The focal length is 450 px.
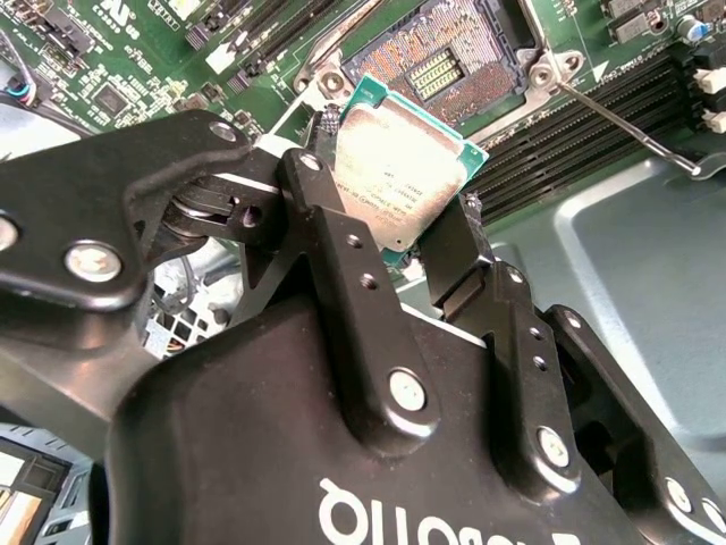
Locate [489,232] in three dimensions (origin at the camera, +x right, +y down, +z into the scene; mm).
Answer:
(68, -20, 238)

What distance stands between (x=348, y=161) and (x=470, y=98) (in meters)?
0.08

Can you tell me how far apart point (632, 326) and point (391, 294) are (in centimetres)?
12.9

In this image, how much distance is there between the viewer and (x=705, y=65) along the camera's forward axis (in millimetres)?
165

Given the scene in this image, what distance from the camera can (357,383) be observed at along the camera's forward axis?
2.60 inches

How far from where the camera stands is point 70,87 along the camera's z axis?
0.19 m

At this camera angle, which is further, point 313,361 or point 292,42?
point 292,42

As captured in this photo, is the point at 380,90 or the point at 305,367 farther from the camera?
the point at 380,90

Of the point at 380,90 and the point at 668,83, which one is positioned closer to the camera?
the point at 380,90

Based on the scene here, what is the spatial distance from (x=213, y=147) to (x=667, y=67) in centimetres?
18.2

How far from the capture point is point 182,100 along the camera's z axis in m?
0.19

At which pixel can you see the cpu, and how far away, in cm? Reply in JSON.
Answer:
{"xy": [397, 170], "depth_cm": 14.2}

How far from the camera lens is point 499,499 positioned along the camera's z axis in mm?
68

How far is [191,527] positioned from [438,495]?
34mm

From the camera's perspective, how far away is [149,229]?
0.09 m

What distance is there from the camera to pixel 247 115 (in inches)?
7.75

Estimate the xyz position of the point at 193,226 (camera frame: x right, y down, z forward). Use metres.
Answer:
(-0.041, -0.011, 0.110)

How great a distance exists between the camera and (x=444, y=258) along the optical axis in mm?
145
